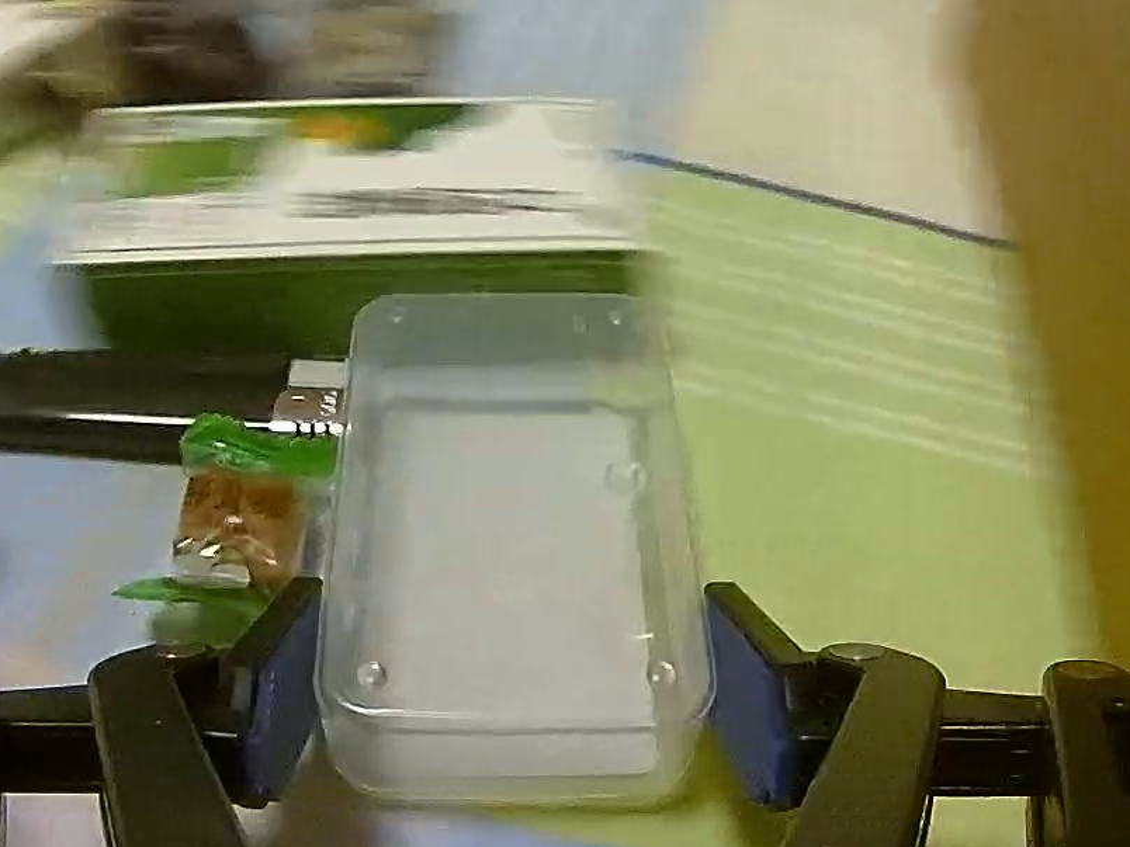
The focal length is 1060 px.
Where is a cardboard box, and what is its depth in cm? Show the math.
Position in the image: (222, 226)
Edges: (67, 238), (639, 218)
Apparent span = sqrt((639 - 67)^2 + (238 - 218)^2) = 572 px
Physical span ≈ 11.3 cm
Distance from the camera = focal length * physical span / apparent span = 1060 * 11.3 / 572 = 20.9 cm
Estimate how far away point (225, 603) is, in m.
0.149
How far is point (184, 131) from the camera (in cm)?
21.8
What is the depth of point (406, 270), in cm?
19.9
